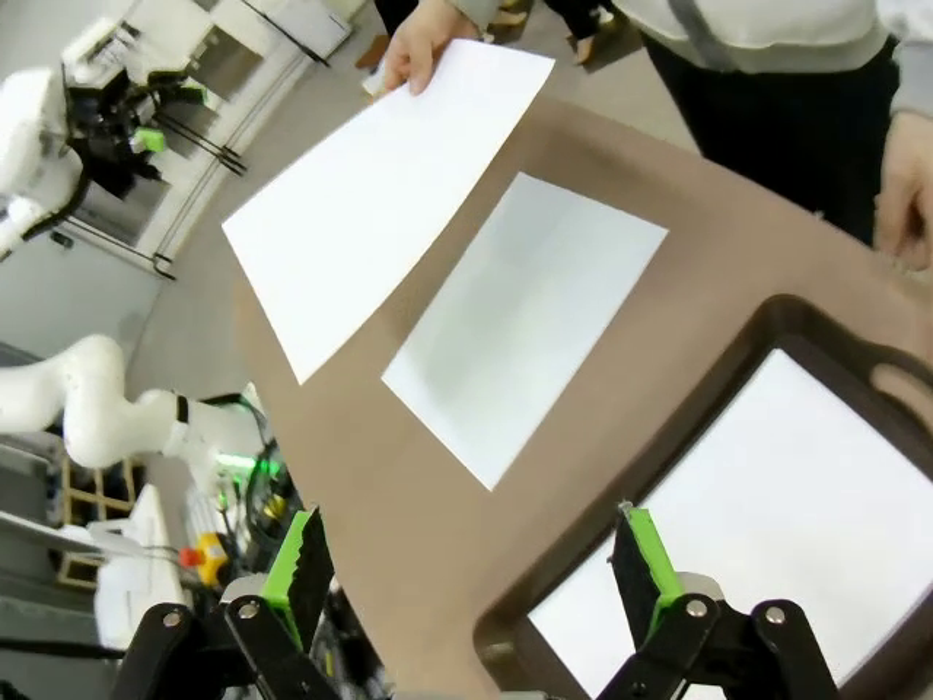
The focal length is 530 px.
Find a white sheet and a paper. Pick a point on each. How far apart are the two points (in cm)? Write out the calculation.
White sheet: pixel (792, 503), depth ~ 31.8 cm
Paper: pixel (556, 261), depth ~ 52.0 cm
Gap across the image ~ 25.0 cm
Depth gap = 52.0 - 31.8 = 20.2 cm
Straight-line distance = sqrt(gap across the image**2 + depth gap**2) = sqrt(25.0**2 + 20.2**2) = 32.1 cm
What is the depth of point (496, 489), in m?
0.479
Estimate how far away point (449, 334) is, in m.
0.576
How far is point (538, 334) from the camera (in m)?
0.506
